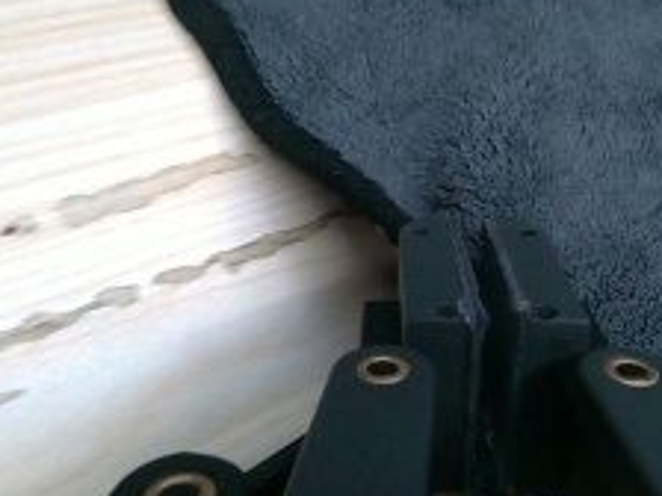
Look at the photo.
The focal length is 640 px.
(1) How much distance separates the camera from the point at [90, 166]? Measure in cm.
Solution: 15.8 cm
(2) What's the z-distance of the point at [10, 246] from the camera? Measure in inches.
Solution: 5.8 in
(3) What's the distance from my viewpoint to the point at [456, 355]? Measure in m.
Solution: 0.080 m
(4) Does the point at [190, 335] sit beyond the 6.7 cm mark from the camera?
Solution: yes
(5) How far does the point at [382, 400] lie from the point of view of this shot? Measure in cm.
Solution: 6.8 cm
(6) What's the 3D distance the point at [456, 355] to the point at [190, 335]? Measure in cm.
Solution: 7.4 cm
